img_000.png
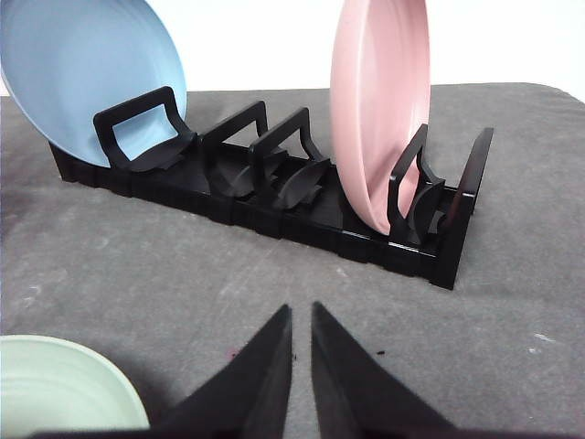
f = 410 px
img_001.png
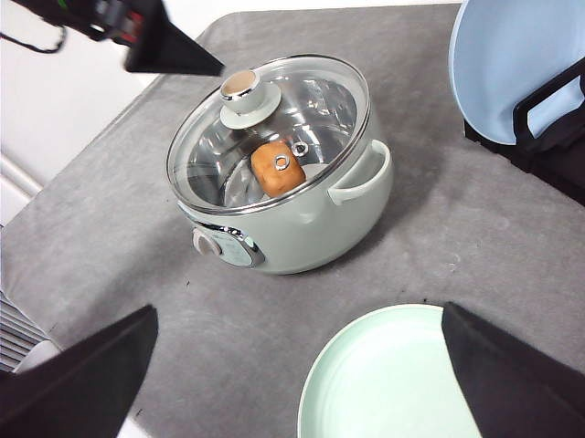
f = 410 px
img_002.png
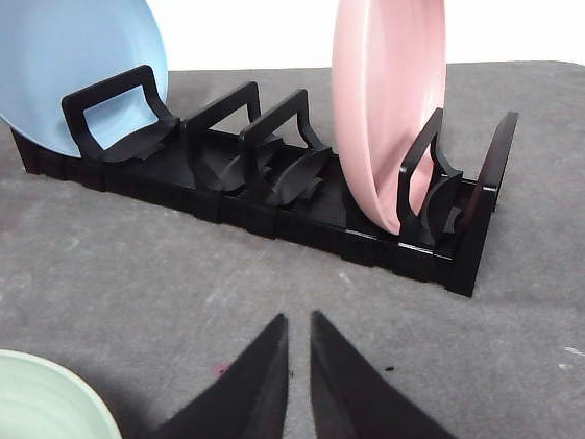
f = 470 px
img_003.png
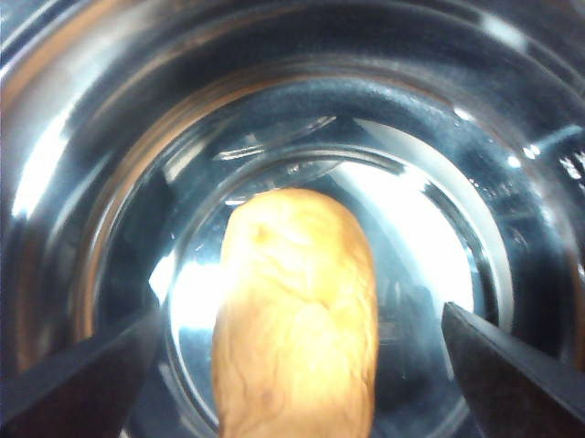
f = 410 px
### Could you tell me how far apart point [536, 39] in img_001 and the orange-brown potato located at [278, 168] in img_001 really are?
about 12.1 inches

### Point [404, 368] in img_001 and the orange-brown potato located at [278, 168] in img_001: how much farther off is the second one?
about 3.5 inches

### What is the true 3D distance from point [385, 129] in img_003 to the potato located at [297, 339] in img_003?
about 3.6 inches

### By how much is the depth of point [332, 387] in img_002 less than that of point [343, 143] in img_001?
17.2 inches

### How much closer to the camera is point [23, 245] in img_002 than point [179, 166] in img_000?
3.7 inches

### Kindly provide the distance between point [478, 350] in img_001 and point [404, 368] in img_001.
about 11.7 inches

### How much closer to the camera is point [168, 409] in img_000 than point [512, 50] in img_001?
8.6 inches

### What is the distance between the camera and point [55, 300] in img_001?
about 24.1 inches

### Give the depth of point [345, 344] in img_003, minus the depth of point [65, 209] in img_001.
-25.3 inches

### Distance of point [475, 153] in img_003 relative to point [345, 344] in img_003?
about 3.5 inches

